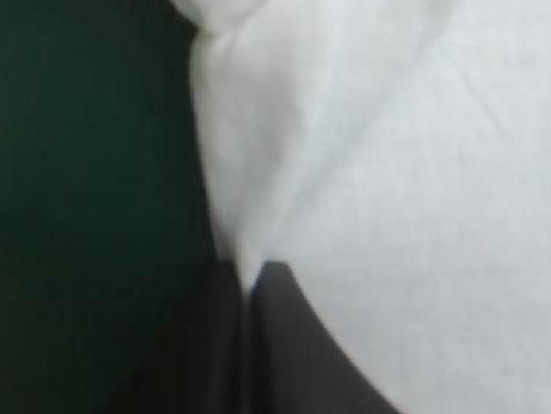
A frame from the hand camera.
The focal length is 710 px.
* **the point at (468, 19) / the T-shirt at (508, 134) distance:** 21 mm
* **the point at (468, 19) depth estimate:** 119 mm
* **direct distance the point at (264, 36)–the point at (234, 2):** 7 mm
